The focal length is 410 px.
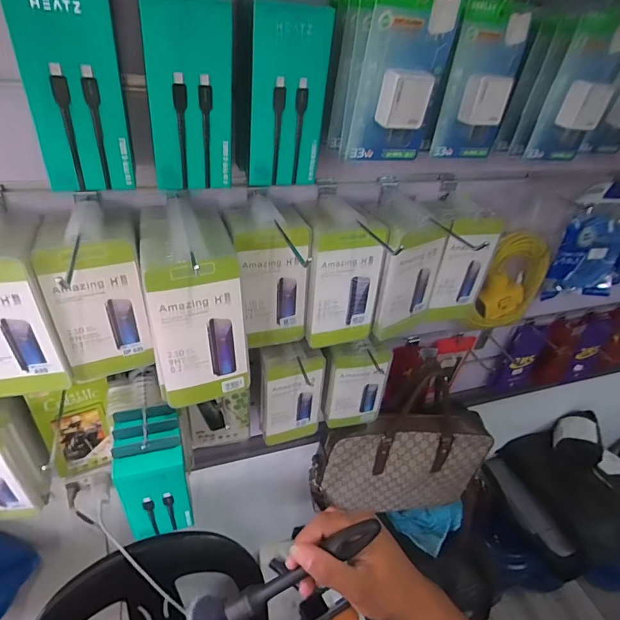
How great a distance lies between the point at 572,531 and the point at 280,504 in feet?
2.479

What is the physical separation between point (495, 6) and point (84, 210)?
457 millimetres

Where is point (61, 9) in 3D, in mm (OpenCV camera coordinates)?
(-179, -216, 298)

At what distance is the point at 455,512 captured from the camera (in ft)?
3.408

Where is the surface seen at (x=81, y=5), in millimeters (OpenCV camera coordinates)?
(-166, -221, 300)

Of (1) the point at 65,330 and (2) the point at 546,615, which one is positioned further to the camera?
(2) the point at 546,615

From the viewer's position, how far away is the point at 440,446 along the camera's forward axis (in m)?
0.835

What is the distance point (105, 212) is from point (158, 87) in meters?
0.166

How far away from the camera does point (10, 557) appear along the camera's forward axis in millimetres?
748

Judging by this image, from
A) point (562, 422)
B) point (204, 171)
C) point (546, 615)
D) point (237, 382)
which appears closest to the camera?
point (204, 171)

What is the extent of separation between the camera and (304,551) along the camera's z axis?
36.8cm

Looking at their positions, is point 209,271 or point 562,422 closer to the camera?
point 209,271

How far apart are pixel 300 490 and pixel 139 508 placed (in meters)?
0.596

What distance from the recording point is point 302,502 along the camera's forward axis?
39.65 inches

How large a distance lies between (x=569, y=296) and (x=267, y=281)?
26.06 inches

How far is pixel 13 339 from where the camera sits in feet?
1.322

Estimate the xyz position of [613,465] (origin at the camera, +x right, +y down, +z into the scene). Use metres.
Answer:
(0.881, 0.452, 1.201)

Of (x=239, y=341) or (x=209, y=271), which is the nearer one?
(x=209, y=271)

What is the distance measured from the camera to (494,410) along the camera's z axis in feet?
4.235

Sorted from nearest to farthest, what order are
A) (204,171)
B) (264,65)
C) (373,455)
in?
(264,65)
(204,171)
(373,455)

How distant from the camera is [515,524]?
3.611ft

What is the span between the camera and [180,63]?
0.341 metres

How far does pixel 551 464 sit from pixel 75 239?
132.3cm
